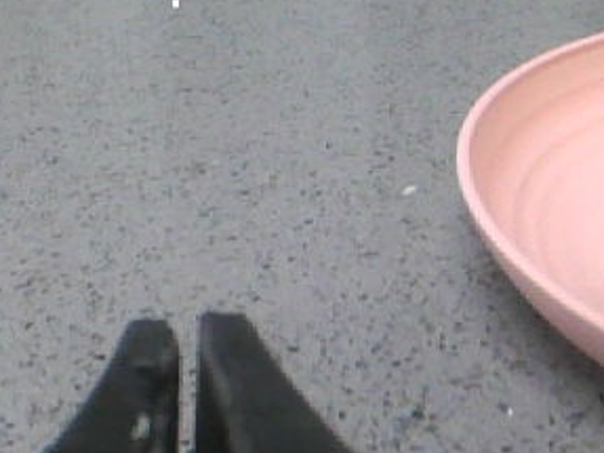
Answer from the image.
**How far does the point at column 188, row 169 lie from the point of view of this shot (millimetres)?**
~328 mm.

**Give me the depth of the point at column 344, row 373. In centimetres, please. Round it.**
~24 cm.

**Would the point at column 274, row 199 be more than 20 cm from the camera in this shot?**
Yep.

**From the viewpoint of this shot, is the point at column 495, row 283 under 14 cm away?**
Nope.

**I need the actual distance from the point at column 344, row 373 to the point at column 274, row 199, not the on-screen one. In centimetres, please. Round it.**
~8 cm.

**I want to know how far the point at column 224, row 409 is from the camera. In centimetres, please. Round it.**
~9 cm.

